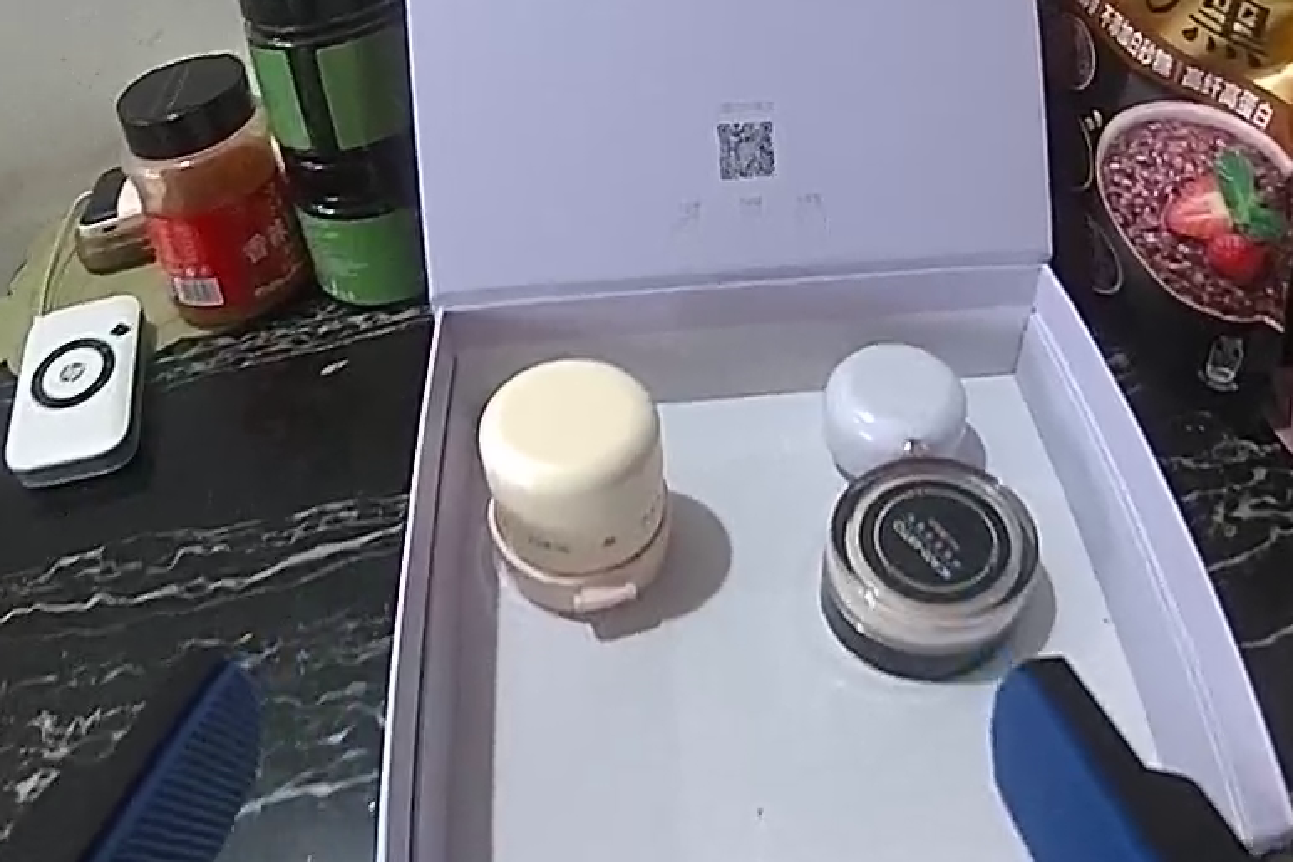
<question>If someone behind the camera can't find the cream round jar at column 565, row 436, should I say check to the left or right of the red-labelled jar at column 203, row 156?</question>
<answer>right</answer>
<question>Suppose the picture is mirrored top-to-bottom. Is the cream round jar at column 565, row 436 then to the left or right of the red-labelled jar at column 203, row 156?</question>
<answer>right</answer>
